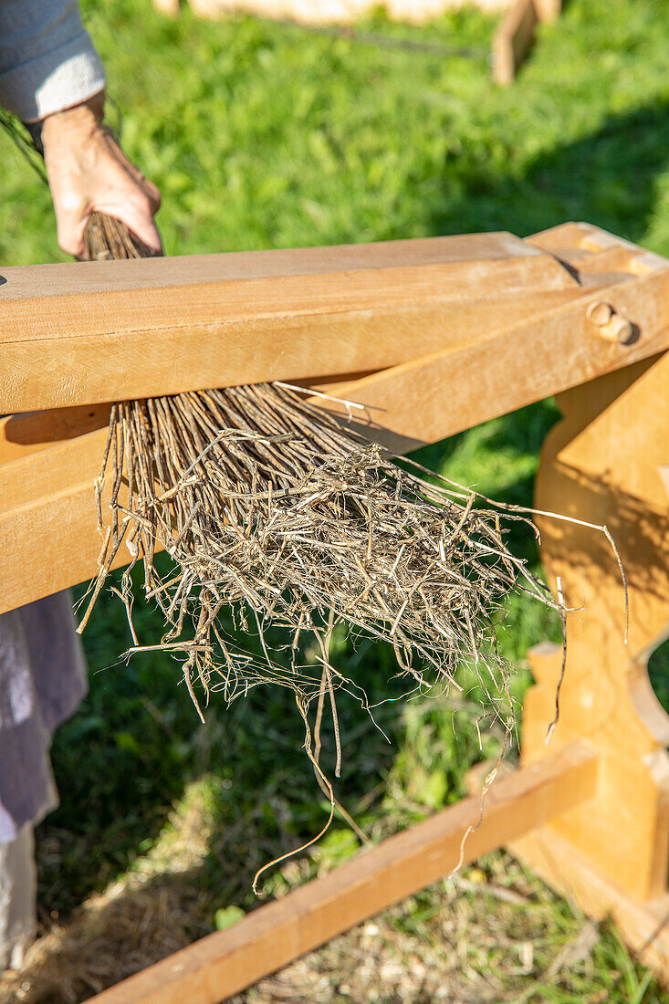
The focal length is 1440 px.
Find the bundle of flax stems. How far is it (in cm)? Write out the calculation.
Location: (293, 541)
Edges: (109, 441), (502, 662)
Span in the image = sqrt((502 - 109)^2 + (662 - 441)^2) = 451 px
Real span: about 30.0 cm
Distance from the camera = focal length * real span / span in the image = 1440 * 30.0 / 451 = 95.8 cm
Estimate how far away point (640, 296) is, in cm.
115.5
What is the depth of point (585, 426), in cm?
132.1
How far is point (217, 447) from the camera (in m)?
0.982
